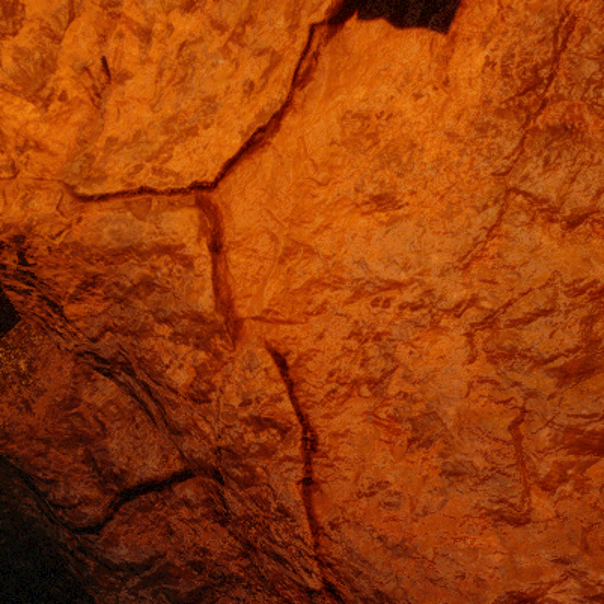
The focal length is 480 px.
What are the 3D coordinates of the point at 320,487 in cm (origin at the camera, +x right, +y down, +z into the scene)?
(7, 74, 188)

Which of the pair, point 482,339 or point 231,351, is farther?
point 231,351

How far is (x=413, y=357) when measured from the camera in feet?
5.77

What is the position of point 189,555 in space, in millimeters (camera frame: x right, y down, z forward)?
(-584, 1309, 2312)

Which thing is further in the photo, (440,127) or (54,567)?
(54,567)

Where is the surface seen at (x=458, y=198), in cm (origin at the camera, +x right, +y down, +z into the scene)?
(49, -32, 166)

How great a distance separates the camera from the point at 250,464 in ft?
6.58

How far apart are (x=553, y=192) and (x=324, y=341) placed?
846 millimetres

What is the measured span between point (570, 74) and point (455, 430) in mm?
1138

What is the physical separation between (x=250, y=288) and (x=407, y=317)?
0.58m

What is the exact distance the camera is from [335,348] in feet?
6.00

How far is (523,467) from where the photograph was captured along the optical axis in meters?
1.64

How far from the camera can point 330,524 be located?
72.9 inches

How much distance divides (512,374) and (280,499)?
1.01 meters

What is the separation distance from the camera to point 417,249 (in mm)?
1724

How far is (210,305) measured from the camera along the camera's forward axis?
1917 mm

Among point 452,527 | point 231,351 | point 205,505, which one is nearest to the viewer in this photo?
point 452,527

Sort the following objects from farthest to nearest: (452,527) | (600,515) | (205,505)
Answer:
(205,505)
(452,527)
(600,515)

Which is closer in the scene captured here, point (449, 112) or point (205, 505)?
point (449, 112)

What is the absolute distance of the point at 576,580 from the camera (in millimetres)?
1553

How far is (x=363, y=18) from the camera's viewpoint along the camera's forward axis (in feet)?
5.73

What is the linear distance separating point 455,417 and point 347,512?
0.55m

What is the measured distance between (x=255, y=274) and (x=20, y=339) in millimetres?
1525
